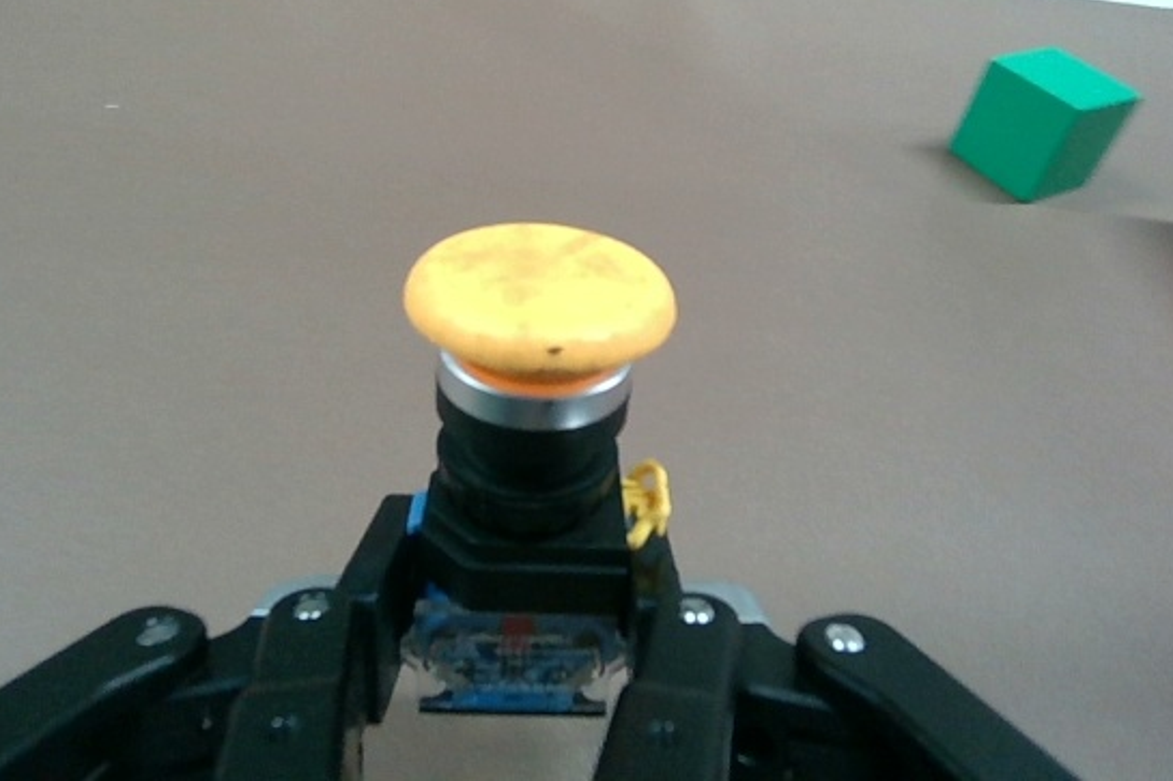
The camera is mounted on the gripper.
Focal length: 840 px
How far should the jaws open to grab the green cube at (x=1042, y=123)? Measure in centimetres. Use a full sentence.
The physical width of the green cube at (x=1042, y=123) comes out to 6.8 centimetres.

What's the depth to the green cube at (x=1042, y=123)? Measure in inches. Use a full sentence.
In camera coordinates, the green cube at (x=1042, y=123) has a depth of 14.3 inches.

